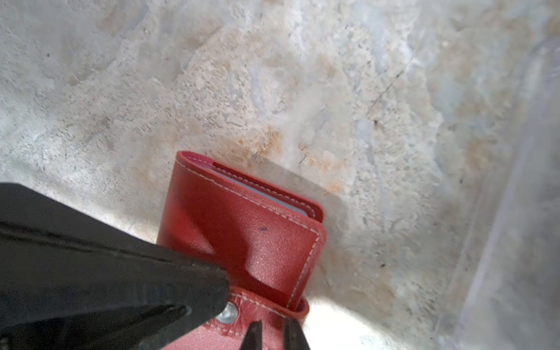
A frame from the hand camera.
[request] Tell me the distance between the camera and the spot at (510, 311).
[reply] approx. 0.093 m
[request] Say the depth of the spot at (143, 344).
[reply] approx. 0.085 m
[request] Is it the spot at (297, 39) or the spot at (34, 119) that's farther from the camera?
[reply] the spot at (34, 119)
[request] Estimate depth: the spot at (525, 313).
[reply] approx. 0.091 m
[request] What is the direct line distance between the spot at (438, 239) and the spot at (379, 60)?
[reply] approx. 0.068 m
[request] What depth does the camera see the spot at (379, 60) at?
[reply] approx. 0.102 m
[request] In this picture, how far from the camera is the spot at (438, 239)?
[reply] approx. 0.099 m
